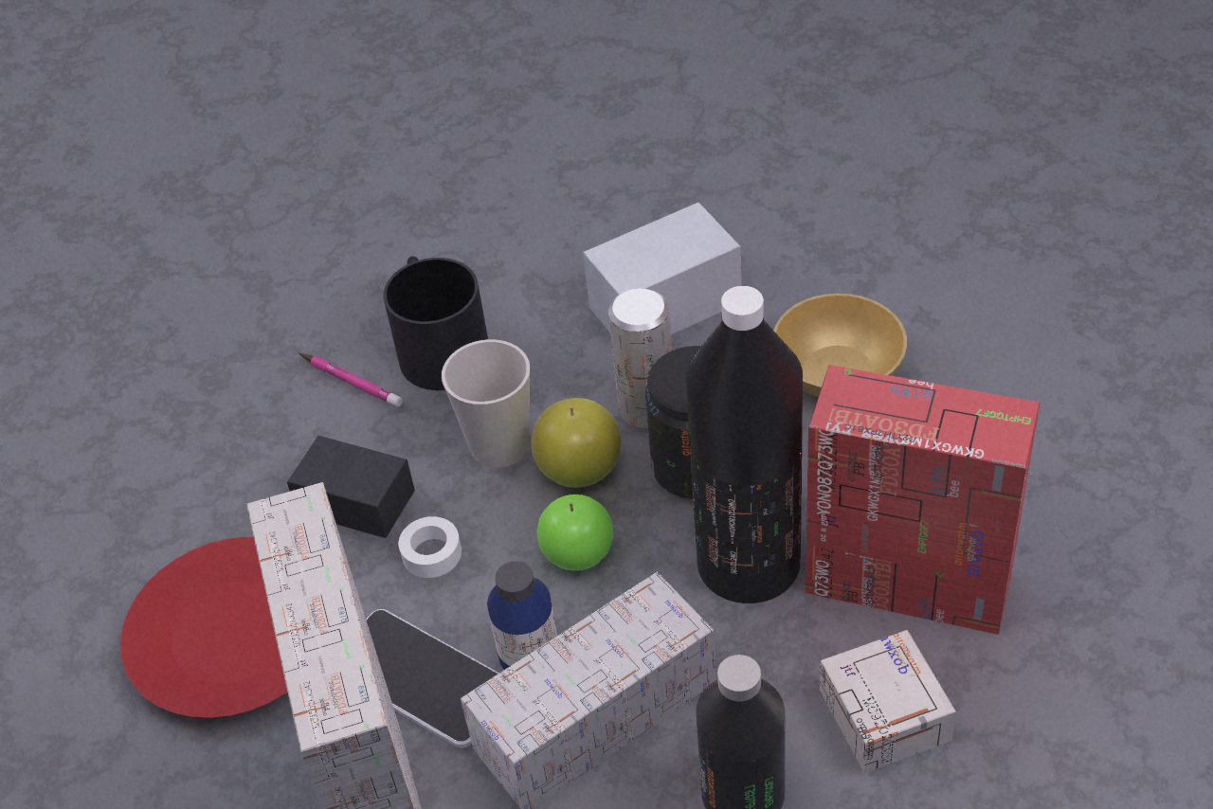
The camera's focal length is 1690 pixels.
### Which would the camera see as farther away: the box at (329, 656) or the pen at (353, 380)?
The pen.

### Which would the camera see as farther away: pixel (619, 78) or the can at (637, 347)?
Pixel (619, 78).

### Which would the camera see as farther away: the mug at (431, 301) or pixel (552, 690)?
The mug at (431, 301).

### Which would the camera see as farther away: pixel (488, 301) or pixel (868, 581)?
Pixel (488, 301).

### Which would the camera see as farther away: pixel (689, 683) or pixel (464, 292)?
Pixel (464, 292).

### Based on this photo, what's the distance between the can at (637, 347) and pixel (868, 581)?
0.9 ft.

